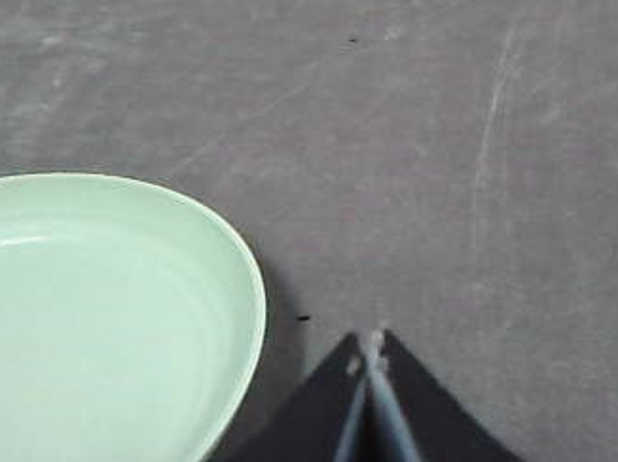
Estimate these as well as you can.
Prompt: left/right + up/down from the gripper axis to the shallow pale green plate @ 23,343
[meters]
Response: left 0.12 and down 0.09

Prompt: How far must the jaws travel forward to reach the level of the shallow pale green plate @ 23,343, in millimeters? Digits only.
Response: 147

